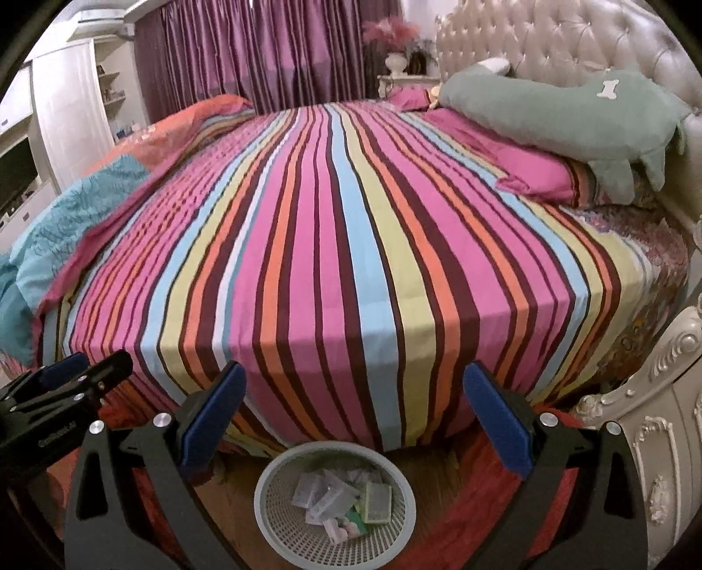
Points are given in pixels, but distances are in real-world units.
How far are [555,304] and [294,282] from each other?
292 mm

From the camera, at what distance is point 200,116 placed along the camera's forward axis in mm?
807

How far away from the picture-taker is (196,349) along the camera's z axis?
0.804ft

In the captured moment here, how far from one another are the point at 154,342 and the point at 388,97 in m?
1.548

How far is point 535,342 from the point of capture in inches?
10.16

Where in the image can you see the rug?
(456,516)

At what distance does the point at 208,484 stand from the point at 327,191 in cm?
77.7

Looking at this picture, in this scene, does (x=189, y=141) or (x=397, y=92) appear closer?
(x=189, y=141)

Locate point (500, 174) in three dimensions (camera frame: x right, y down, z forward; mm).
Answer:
(281, -221, 437)

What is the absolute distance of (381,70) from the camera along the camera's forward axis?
2.041 m

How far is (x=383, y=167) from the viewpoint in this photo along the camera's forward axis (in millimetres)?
479

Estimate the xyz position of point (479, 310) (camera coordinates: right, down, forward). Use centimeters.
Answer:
(12.1, 2.2, 24.5)

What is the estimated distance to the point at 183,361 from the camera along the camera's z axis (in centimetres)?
24.8

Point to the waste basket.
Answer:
(281, 521)

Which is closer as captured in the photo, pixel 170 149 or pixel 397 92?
pixel 170 149

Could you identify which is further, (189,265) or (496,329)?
(189,265)

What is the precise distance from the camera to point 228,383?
0.092 meters

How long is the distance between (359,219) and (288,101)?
2.806 metres

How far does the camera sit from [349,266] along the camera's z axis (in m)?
0.290

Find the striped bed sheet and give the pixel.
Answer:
(333,245)
